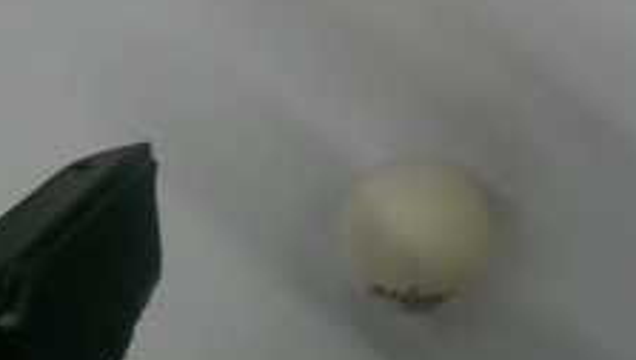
Can you tell how far the spot at pixel (283, 87) is from the camera? Answer: 19.6 cm
Depth to the small cream ball near (417, 238), please. Answer: 14.5 cm
I'm checking: the spot at pixel (429, 284) further than 5.8 cm from the camera? Return a boolean. Answer: true
